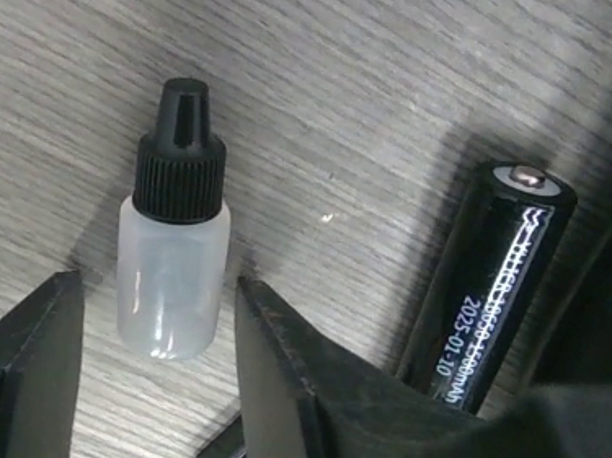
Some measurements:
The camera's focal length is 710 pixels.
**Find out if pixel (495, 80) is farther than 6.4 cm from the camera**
Yes

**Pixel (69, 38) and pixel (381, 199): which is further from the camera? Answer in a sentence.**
Pixel (381, 199) is further.

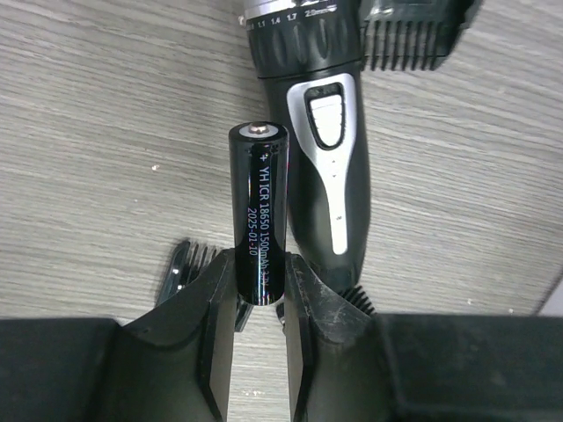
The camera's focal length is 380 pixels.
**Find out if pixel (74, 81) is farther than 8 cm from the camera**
Yes

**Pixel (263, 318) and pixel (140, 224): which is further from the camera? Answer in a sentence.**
Pixel (263, 318) is further.

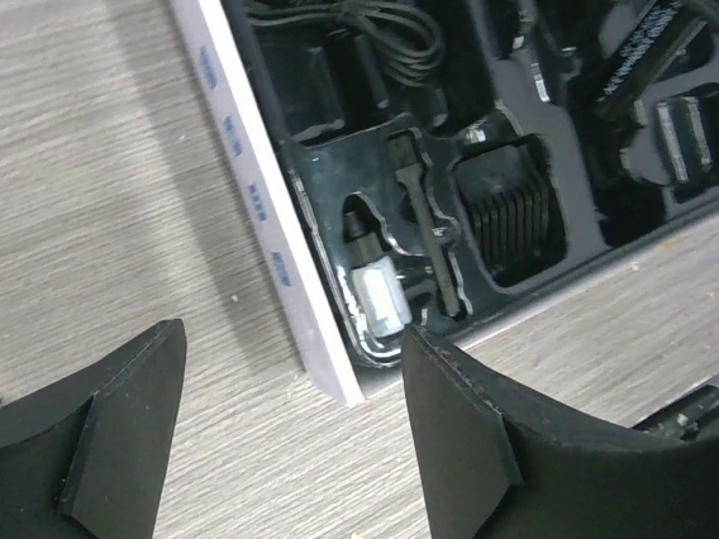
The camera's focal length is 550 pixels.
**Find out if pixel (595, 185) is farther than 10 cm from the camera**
Yes

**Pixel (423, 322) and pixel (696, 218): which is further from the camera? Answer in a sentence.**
Pixel (696, 218) is further.

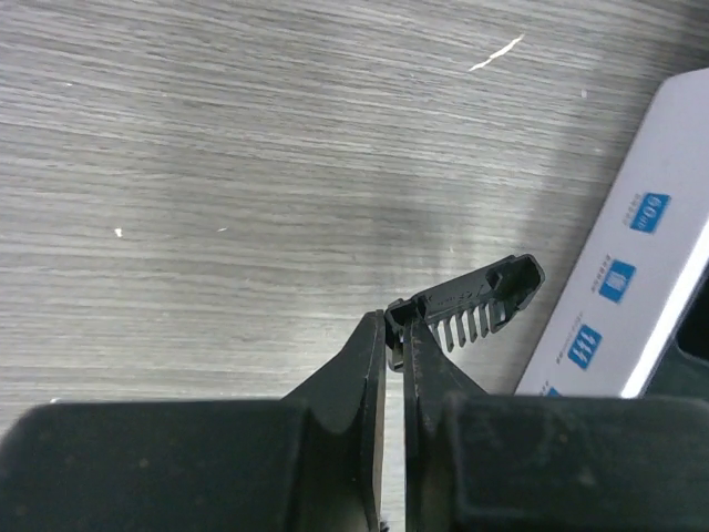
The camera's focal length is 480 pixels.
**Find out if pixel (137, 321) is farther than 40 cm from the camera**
No

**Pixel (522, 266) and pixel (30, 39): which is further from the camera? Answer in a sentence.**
Pixel (30, 39) is further.

